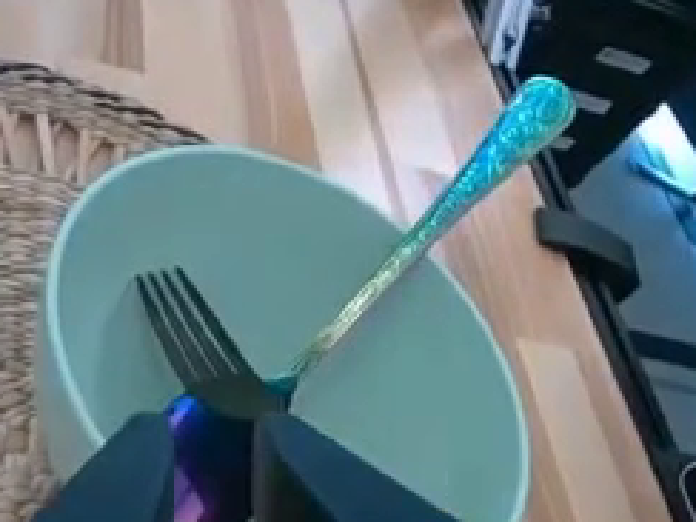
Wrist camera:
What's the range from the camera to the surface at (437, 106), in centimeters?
It's roughly 55.5 centimeters from the lens.
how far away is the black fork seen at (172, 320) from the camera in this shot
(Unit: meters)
0.305 meters from the camera.
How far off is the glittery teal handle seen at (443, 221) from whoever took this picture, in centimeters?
The depth is 32.6 centimeters.
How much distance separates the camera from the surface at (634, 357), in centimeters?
That's 49.0 centimeters.
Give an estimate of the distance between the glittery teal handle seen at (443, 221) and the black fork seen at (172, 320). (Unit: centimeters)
About 9.7 centimeters apart.
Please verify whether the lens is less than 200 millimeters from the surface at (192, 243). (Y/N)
N.
